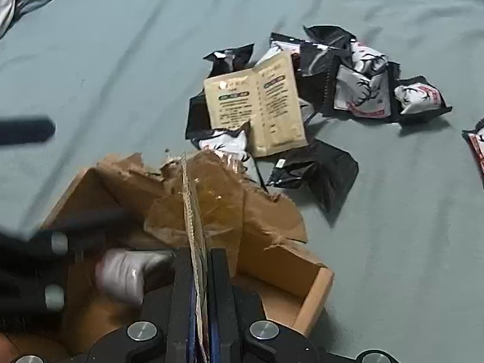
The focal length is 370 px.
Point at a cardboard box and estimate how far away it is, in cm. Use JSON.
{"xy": [289, 278], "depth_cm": 21.2}
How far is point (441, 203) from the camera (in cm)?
24.3
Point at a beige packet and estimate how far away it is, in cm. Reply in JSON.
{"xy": [260, 96], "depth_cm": 30.9}
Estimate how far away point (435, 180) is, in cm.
25.6
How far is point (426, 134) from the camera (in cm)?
28.4
